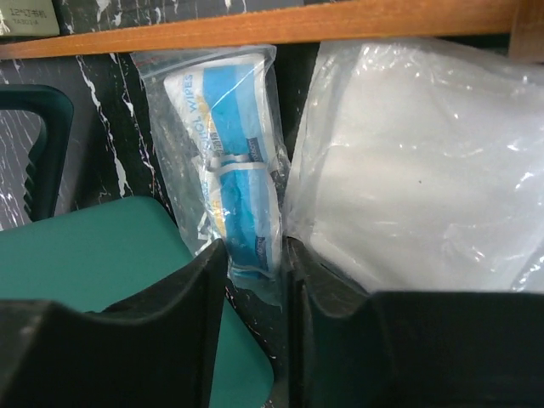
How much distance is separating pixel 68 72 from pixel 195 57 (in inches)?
6.25

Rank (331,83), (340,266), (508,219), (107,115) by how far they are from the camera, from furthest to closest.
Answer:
(107,115), (340,266), (331,83), (508,219)

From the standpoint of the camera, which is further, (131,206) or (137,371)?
(131,206)

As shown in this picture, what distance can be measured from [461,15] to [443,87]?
2.3 centimetres

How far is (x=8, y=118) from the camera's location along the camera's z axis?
0.33 metres

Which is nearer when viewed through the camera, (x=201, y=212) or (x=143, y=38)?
(x=143, y=38)

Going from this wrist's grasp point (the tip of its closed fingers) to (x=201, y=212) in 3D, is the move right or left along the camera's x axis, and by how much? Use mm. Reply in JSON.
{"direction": "left", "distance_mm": 30}

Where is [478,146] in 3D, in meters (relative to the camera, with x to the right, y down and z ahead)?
(0.054, -0.016, 0.087)

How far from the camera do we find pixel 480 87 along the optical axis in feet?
0.27

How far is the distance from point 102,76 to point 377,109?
7.18 inches

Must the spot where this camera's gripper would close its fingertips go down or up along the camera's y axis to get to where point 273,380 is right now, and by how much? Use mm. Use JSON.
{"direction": "down", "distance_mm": 81}

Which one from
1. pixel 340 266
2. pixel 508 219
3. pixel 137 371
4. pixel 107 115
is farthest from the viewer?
pixel 107 115

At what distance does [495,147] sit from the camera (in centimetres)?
8.4

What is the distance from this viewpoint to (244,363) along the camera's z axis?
0.576ft

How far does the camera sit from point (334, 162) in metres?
0.12

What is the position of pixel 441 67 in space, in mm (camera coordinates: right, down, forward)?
(46, -38, 90)

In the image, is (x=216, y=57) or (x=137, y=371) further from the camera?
(x=216, y=57)

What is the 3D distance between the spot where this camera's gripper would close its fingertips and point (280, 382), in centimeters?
9.5

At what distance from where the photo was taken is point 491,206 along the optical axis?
92 millimetres

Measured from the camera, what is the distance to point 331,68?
0.12 meters

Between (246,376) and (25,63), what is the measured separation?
295 mm

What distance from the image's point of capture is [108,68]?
0.666ft

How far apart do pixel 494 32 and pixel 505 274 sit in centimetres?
6.8

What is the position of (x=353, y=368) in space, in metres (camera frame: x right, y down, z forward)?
(0.011, 0.021, 0.044)

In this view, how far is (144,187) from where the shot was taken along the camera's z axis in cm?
21.7

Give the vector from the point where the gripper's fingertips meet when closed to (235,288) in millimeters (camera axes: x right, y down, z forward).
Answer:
(-13, 29, 41)

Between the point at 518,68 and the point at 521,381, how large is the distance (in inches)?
2.99
